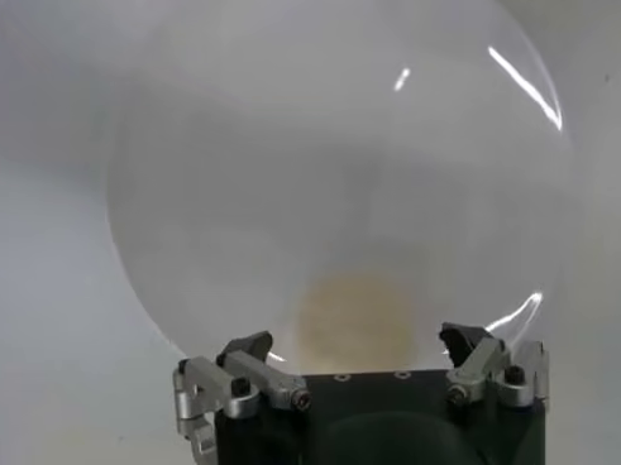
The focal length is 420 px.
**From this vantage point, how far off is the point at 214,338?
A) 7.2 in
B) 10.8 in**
B)

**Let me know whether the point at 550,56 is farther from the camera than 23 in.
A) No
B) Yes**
A)

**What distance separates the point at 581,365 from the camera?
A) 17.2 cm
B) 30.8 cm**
B)

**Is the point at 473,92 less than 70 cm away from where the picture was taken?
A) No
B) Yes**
B)

